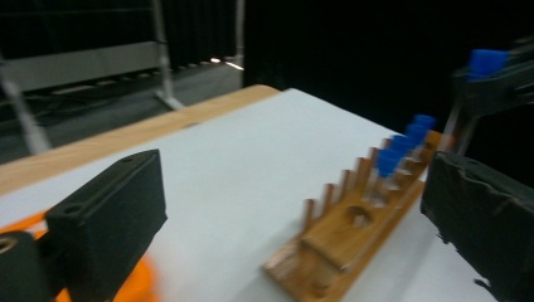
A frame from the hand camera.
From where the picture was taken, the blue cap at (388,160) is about 8.1 in away.
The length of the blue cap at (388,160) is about 0.9 in.
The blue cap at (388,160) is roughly 0.6 in across.
